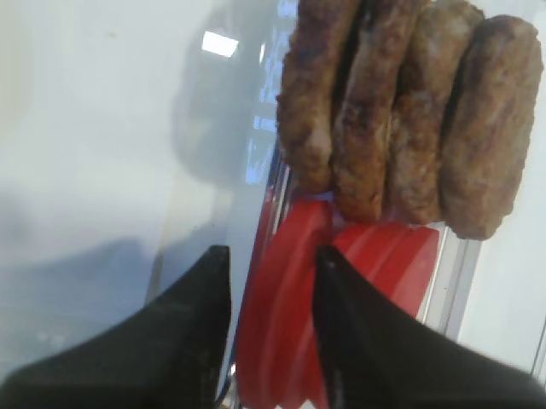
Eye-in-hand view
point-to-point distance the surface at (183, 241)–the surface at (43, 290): 0.06 meters.
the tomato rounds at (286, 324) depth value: 0.12 meters.
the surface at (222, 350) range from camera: 0.11 meters.
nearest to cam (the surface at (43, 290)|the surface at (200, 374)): The surface at (200, 374).
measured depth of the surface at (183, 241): 0.18 meters.
